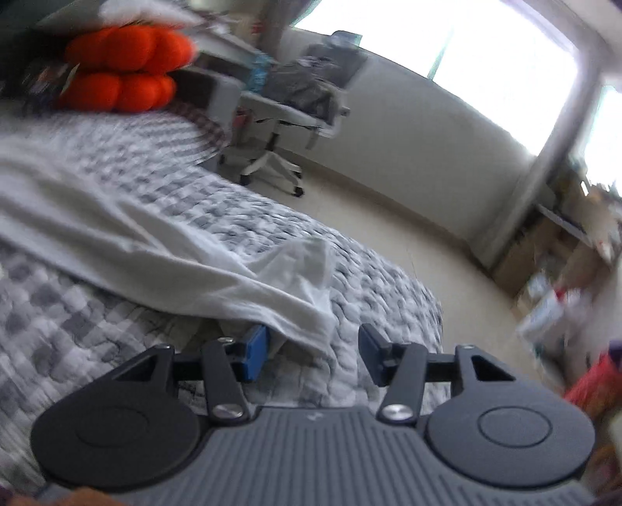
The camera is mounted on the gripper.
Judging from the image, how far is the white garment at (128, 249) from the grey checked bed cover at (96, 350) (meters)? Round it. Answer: 0.06
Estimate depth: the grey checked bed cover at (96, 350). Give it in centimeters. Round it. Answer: 11
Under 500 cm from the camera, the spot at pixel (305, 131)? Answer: Yes.
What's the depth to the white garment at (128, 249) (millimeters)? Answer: 137
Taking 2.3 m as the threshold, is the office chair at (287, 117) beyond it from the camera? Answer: No.
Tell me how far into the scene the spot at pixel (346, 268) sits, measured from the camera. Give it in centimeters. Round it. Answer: 29
